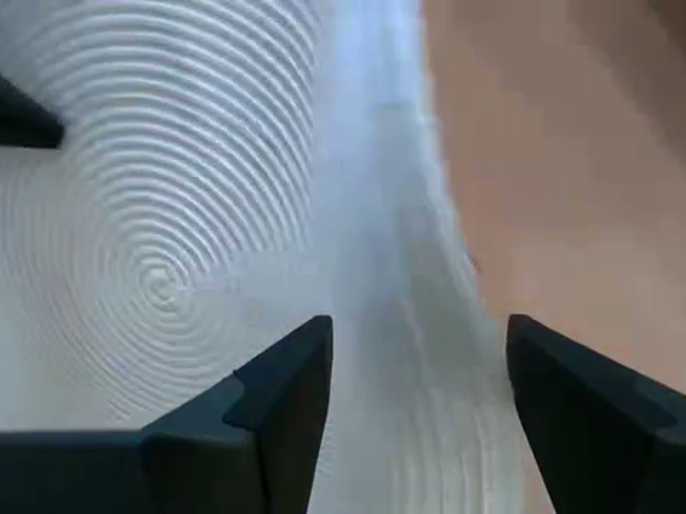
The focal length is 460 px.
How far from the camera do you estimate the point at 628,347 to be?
15.8cm

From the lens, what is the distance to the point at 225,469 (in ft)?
0.161

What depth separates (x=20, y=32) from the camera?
193mm

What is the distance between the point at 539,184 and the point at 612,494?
10.8 cm

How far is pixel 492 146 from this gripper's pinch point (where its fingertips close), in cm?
7.8

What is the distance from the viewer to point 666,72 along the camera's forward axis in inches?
5.09

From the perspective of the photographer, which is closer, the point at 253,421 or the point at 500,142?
the point at 253,421

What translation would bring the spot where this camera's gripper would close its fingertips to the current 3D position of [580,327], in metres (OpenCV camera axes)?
(0.067, 0.007, 0.054)

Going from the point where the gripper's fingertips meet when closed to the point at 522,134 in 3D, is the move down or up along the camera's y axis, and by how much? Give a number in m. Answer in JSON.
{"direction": "up", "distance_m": 0.059}

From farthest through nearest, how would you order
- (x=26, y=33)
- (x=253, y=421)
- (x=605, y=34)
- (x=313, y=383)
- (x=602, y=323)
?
(x=26, y=33)
(x=602, y=323)
(x=605, y=34)
(x=313, y=383)
(x=253, y=421)

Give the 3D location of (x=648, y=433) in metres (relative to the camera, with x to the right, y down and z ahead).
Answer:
(0.039, 0.023, 0.056)

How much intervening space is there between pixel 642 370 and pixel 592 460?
11.5 centimetres

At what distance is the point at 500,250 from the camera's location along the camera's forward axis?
6.37 inches

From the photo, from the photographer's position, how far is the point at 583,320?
160 mm

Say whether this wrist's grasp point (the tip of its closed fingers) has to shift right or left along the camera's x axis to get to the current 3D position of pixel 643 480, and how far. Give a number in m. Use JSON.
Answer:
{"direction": "right", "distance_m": 0.020}

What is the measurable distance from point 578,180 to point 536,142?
19 mm

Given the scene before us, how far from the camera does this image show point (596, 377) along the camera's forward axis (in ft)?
0.231

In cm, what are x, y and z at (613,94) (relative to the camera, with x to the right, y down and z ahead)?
(8.3, -5.0, 13.6)

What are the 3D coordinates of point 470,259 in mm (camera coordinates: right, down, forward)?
(47, 1, 166)

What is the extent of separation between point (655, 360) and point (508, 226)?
7.2cm

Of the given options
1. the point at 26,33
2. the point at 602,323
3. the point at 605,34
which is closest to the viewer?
the point at 605,34

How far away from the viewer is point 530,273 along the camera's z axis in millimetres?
161

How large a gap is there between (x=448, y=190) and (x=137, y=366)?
0.175 metres

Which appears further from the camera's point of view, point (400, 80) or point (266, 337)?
point (266, 337)

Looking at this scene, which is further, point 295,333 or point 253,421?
point 295,333

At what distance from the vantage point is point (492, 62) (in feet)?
0.473
